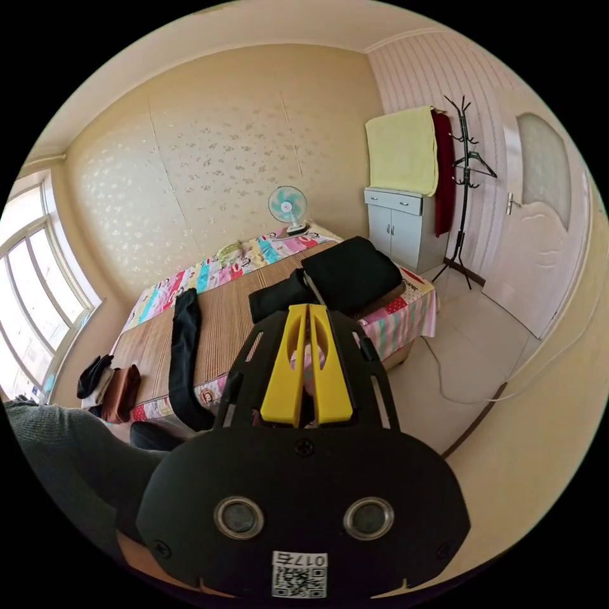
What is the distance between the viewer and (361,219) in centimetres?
248.3

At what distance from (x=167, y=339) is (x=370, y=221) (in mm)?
2979

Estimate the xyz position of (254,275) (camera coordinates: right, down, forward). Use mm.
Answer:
(-445, -302, 1507)

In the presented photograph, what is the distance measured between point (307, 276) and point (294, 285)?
0.093 metres

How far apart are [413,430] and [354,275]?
1187 mm

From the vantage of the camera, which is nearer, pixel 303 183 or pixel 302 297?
pixel 302 297

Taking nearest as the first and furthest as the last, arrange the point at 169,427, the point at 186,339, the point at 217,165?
the point at 169,427
the point at 186,339
the point at 217,165

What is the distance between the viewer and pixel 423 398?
112.9 cm

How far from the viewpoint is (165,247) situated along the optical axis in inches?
70.95

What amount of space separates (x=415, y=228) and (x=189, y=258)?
2.892 metres

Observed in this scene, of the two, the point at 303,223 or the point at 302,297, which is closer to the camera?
the point at 302,297

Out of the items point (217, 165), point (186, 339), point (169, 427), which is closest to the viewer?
point (169, 427)

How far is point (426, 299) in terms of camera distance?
877mm

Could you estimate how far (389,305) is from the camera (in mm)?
864

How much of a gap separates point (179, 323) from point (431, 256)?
2.974m

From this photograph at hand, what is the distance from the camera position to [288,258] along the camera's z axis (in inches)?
62.31

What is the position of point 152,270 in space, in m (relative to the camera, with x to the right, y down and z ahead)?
(-2.101, -0.544, 1.882)

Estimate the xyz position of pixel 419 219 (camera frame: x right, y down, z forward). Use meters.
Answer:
(1.318, -1.049, 1.674)

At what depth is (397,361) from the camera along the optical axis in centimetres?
130.6

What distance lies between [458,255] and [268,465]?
2.888 m

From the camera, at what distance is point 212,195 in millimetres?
1674

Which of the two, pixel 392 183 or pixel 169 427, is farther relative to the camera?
pixel 392 183

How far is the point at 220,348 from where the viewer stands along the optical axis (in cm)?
98.3
